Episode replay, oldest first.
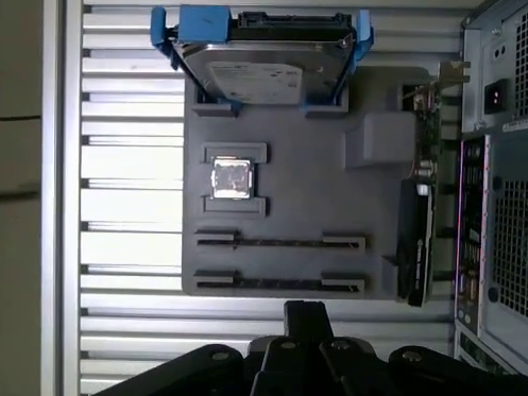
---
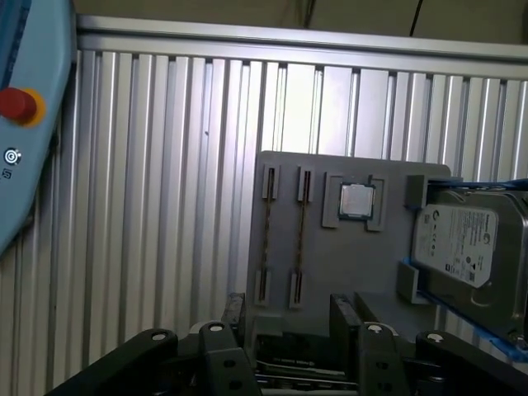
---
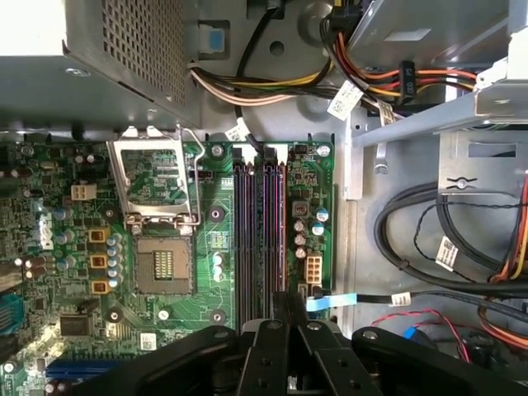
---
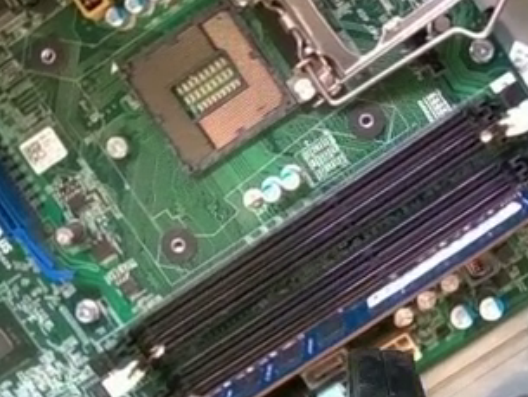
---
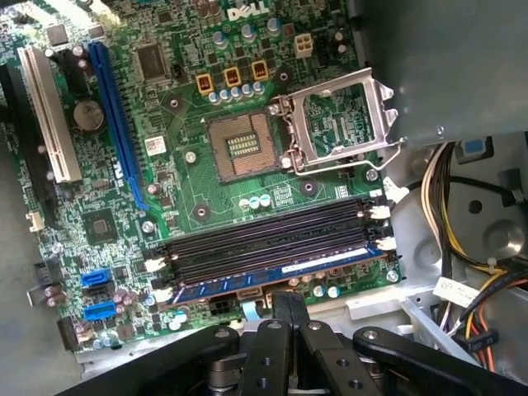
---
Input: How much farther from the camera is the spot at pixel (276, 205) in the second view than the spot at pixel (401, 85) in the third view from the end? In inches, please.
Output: 6.0 inches
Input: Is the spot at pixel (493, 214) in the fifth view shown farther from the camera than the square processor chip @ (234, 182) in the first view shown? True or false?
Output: False
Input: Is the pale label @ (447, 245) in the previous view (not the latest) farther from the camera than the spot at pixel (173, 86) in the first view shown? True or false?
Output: False
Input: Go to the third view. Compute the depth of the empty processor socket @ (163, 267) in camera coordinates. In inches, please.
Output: 9.1 inches
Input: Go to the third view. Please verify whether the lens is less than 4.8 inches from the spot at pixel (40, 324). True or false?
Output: False
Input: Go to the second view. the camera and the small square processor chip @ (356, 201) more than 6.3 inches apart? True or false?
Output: True
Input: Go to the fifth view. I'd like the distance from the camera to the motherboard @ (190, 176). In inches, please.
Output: 8.8 inches
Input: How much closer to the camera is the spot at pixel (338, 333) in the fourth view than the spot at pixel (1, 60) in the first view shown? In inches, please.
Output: 39.3 inches
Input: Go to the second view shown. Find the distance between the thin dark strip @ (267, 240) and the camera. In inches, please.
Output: 13.6 inches
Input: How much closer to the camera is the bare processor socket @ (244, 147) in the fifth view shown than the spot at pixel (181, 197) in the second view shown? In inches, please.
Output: 5.1 inches
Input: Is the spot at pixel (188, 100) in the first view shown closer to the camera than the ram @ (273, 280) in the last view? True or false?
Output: False
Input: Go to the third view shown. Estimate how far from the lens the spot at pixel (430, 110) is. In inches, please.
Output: 4.4 inches
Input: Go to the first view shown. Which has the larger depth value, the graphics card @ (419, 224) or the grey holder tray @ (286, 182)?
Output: The grey holder tray
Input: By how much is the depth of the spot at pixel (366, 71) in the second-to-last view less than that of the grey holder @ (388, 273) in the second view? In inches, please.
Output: 5.1 inches
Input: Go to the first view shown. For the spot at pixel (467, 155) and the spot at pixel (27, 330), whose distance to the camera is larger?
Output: The spot at pixel (27, 330)
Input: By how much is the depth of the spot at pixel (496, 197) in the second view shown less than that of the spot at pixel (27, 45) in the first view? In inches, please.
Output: 38.1 inches
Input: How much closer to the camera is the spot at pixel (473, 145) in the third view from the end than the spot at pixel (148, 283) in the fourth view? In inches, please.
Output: 2.4 inches
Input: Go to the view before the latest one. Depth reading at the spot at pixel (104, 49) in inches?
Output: 8.9 inches
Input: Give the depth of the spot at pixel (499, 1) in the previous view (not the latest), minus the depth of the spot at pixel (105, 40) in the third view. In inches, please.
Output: 3.5 inches
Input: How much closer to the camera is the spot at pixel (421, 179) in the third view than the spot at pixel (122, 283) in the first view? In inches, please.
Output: 6.1 inches
